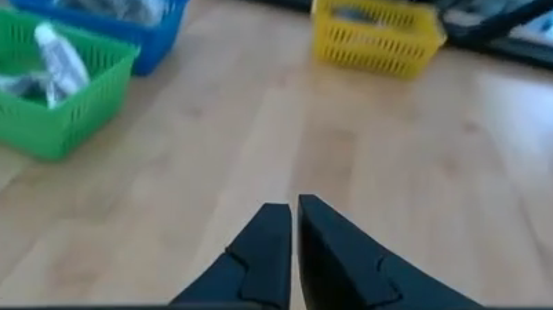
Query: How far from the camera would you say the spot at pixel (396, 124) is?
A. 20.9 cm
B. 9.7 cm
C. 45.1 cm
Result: C
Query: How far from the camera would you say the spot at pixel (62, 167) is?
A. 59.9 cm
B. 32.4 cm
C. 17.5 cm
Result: B
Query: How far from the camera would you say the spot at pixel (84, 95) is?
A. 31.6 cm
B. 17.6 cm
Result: A
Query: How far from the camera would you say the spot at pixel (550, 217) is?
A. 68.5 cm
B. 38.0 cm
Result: B
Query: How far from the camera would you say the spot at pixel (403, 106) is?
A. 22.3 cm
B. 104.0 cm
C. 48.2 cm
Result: C
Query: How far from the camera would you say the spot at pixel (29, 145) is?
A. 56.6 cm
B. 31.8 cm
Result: B
